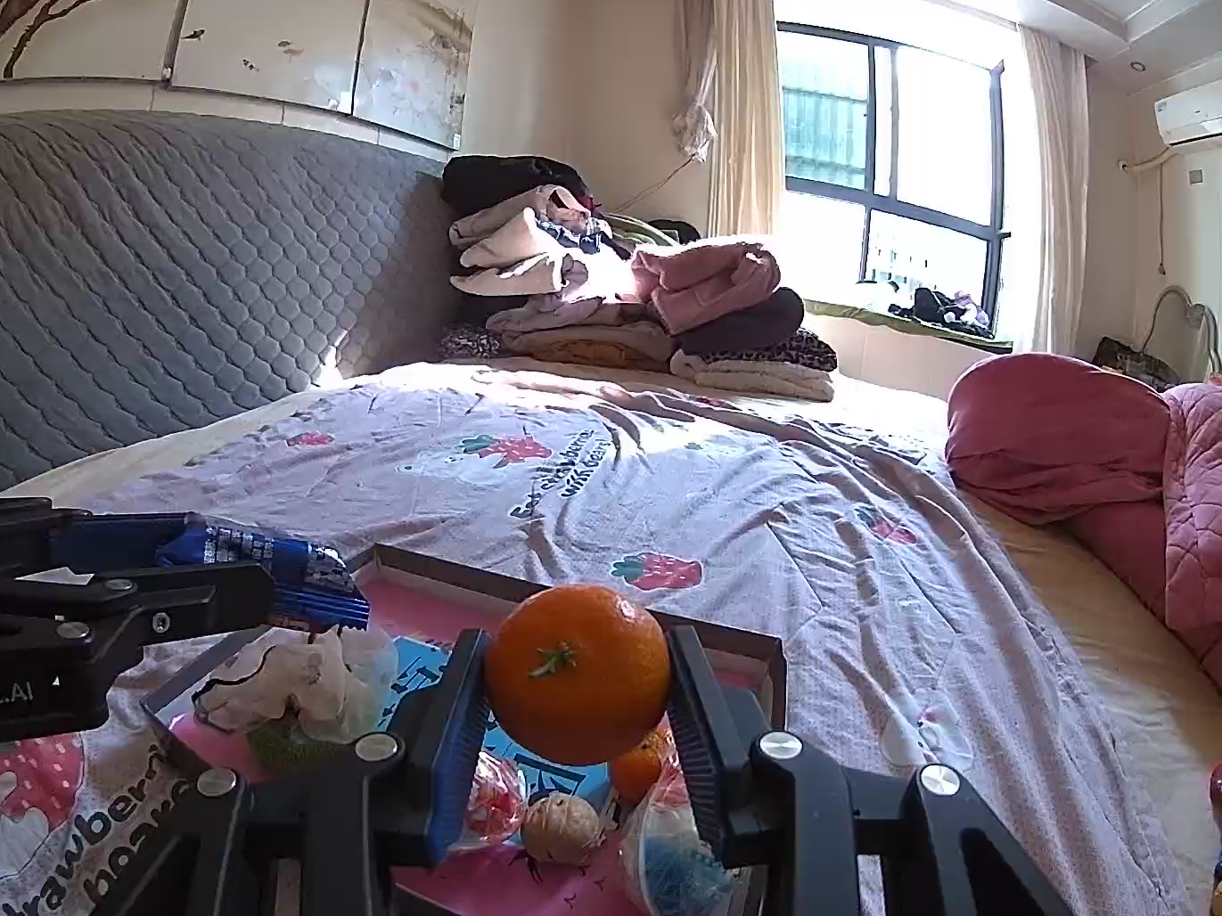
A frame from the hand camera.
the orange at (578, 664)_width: 3.6 centimeters.
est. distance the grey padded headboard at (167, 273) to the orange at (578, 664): 94.5 centimeters.
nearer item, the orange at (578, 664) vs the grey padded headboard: The orange.
